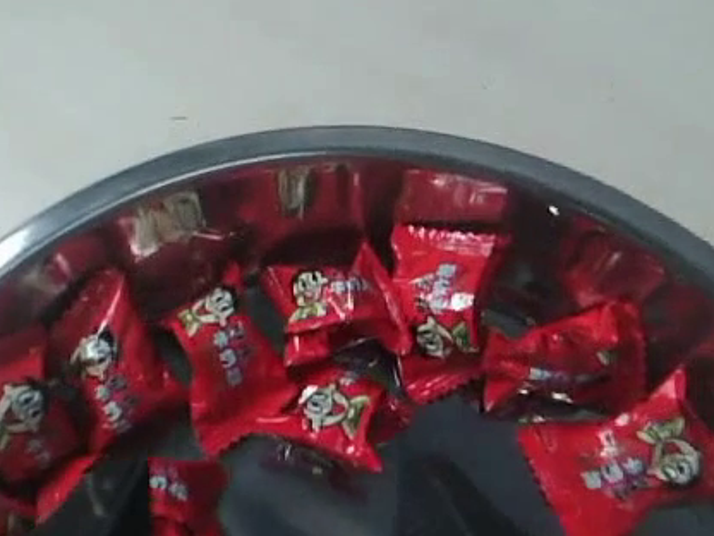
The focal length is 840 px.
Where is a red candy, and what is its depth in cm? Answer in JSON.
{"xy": [634, 464], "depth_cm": 18.7}
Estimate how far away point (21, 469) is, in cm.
19.0
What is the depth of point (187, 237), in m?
0.202
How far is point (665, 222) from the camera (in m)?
0.187
